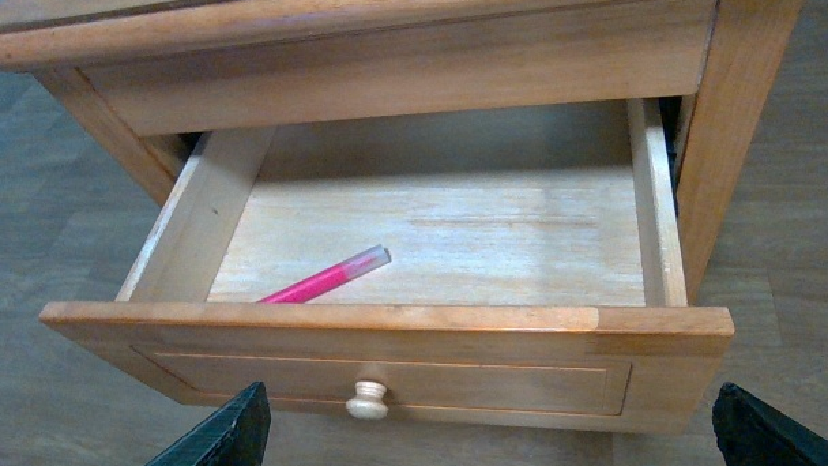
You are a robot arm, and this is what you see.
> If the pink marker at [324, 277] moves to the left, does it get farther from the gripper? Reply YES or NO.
YES
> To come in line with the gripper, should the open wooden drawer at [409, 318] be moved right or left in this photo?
right
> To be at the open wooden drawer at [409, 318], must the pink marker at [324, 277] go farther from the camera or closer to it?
closer
